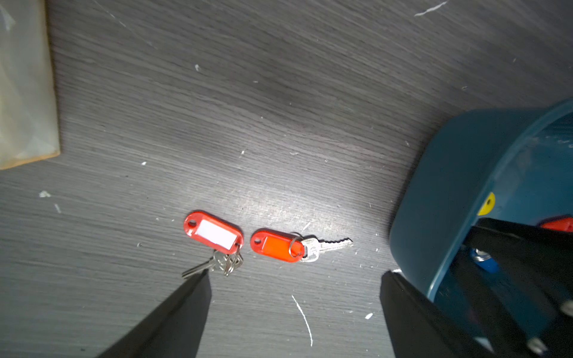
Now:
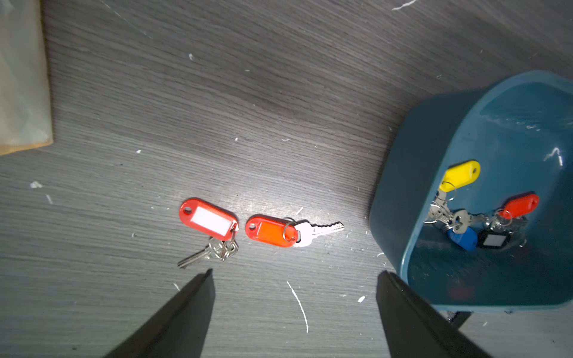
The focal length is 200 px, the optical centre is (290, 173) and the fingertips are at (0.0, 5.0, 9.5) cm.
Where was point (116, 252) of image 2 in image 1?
[122, 261]
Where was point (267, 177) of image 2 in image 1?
[274, 192]
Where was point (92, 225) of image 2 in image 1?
[98, 234]
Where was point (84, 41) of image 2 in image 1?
[89, 52]
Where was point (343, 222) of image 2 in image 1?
[352, 238]
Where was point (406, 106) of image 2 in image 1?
[426, 119]
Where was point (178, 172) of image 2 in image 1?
[183, 184]
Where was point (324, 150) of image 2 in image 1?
[335, 165]
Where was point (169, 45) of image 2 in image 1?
[174, 56]
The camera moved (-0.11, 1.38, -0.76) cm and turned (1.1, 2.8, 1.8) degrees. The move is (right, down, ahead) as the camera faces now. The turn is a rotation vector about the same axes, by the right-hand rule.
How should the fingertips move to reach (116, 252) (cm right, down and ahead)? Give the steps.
Match in image 1: (122, 261)
Lens distortion: small
Without the rotation = (122, 261) rotated by (-1.1, -2.8, -1.8) degrees = (106, 275)
Disparity in y = 275 - 252 = 23 px
Pixels from centre = 275 - 173 = 102 px
Depth = (focal length × move down - pixels from centre × move ahead) / disparity = (200 × 1.38 - 102 × (-0.76)) / 23 = (276 - (-77.52)) / 23 = 353.52 / 23 = 15.4 cm
Right of the camera ≈ -13.4 cm
Down from the camera ≈ 5.7 cm
Offset = (right, down, depth) - fingertips = (-13.4, 5.7, 15.4) - (0.0, 5.0, 9.5) = (-13.4, 0.7, 5.9) cm
Between the fingers? no
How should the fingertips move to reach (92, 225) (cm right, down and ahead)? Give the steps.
Match in image 1: (98, 234)
Lens distortion: small
Without the rotation = (98, 234) rotated by (-1.1, -2.8, -1.8) degrees = (79, 248)
Disparity in y = 248 - 225 = 23 px
Pixels from centre = 248 - 173 = 75 px
Depth = (focal length × move down - pixels from centre × move ahead) / disparity = (200 × 1.38 - 75 × (-0.76)) / 23 = (276 - (-57)) / 23 = 333 / 23 = 14.5 cm
Right of the camera ≈ -14.4 cm
Down from the camera ≈ 3.6 cm
Offset = (right, down, depth) - fingertips = (-14.4, 3.6, 14.5) - (0.0, 5.0, 9.5) = (-14.4, -1.4, 5.0) cm
Between the fingers? no
